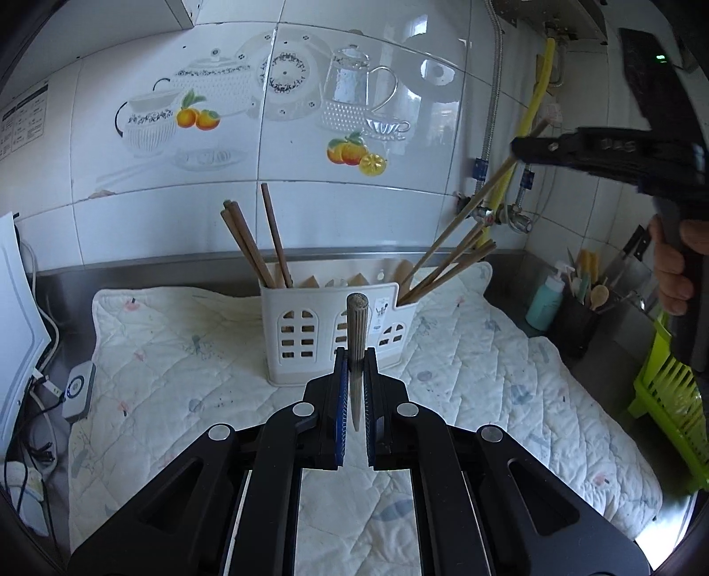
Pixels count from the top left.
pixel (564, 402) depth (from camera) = 322 mm
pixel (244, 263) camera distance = 388 mm
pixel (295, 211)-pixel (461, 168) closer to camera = pixel (295, 211)
